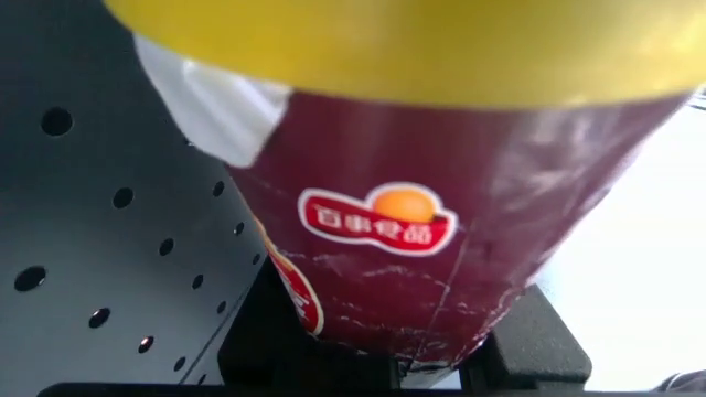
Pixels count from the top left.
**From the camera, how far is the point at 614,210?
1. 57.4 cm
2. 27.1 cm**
2

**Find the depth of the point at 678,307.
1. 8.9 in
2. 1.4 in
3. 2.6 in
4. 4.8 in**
1

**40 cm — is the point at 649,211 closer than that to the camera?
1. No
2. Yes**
2

